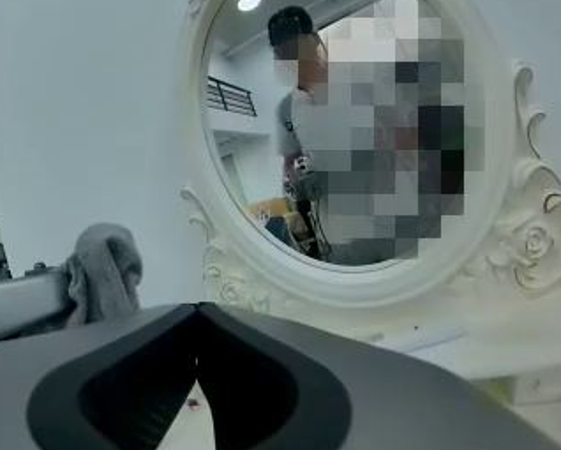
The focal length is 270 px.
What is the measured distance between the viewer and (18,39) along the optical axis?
65.5 cm

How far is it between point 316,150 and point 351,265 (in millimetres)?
207

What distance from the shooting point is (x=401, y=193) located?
43.4 cm

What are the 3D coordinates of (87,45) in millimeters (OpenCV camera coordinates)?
(-527, -510, 511)

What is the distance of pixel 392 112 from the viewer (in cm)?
40.4

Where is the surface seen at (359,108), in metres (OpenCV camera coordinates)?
(0.136, -0.185, 0.421)

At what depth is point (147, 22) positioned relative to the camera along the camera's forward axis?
0.44m

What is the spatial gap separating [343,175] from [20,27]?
5.018 ft

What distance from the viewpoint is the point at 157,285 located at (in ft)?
2.03

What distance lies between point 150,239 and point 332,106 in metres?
0.49

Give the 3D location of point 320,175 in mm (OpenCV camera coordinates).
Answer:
(71, -85, 473)

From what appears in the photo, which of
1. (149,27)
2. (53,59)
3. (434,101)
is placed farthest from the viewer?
(53,59)

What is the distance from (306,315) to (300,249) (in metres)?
0.12

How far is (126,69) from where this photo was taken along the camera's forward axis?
0.49 m

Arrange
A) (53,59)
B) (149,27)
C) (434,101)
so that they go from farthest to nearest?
(53,59) > (149,27) > (434,101)

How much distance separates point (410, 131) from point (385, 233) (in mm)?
167

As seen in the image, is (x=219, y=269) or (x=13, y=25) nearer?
(x=219, y=269)

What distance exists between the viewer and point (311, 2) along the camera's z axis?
0.38 m

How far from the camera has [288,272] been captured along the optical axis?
47.7 cm

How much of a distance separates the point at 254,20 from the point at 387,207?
40.8 cm

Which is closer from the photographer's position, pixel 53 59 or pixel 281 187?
pixel 281 187

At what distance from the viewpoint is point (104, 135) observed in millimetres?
565

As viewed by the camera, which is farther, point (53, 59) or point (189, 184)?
point (53, 59)
